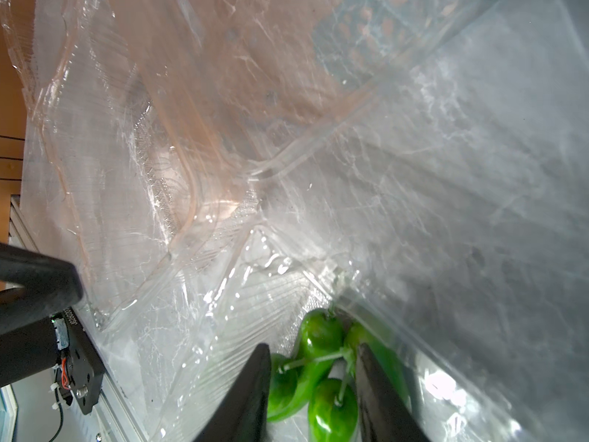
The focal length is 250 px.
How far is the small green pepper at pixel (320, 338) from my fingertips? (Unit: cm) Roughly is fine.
That's about 2 centimetres.
